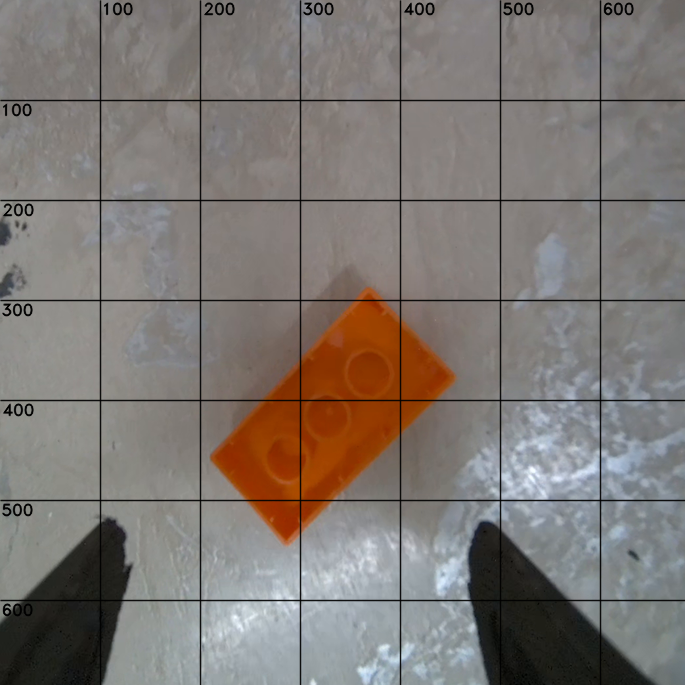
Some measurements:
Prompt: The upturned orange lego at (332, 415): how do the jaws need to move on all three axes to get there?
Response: Right by 11 mm, up by 8 mm, forward by 34 mm

